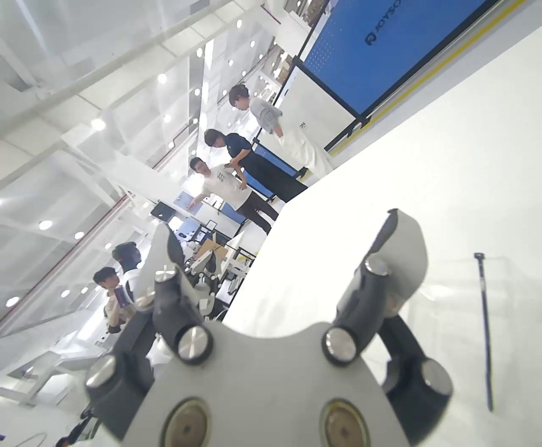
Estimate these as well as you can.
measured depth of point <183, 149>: 18 feet
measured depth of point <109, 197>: 15 feet
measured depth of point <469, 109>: 1 foot
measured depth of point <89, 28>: 7 feet
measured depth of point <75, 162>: 11 feet
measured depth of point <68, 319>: 13 feet
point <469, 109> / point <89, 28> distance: 13 feet
